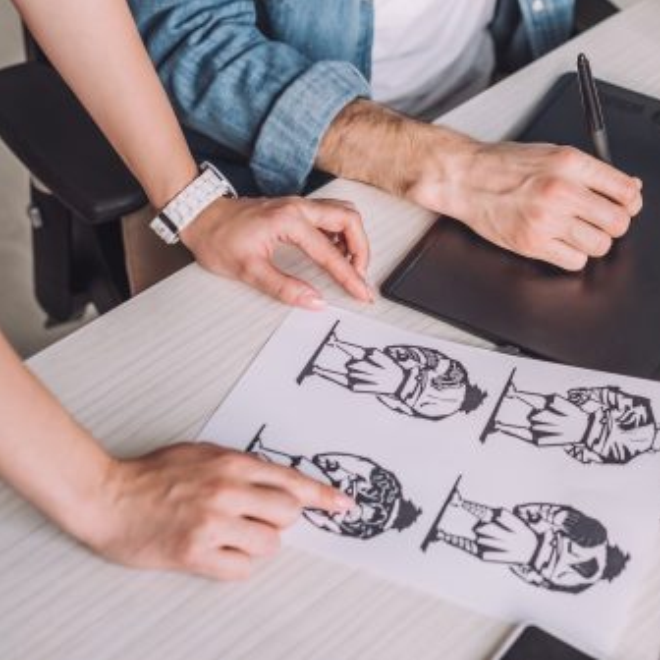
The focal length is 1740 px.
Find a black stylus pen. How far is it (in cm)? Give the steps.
Location: (592, 110)
Edge pixels: (580, 54), (605, 162)
Size in pixels = sqrt((605 - 580)**2 + (162 - 54)**2) = 111 px
Actual size ~ 8.5 cm
Distance = focal length * actual size / size in pixels = 1740 * 8.5 / 111 = 133.2 cm
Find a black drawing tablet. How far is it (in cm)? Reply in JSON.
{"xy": [641, 266], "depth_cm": 128.2}
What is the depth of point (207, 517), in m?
1.102
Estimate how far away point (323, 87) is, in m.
1.388
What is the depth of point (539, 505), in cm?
113.9
